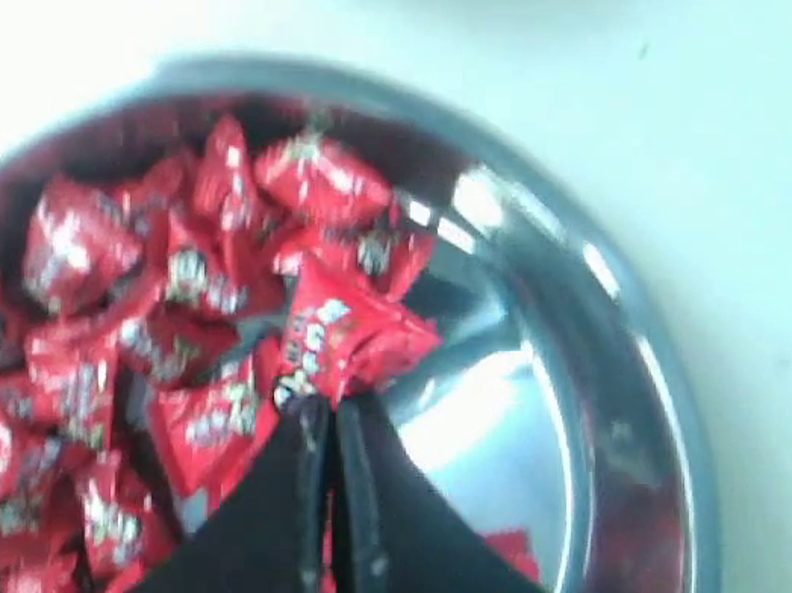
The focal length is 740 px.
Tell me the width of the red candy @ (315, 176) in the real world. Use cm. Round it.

2 centimeters

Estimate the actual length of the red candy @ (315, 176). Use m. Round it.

0.03 meters

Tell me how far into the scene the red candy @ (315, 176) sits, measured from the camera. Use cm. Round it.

19 centimeters

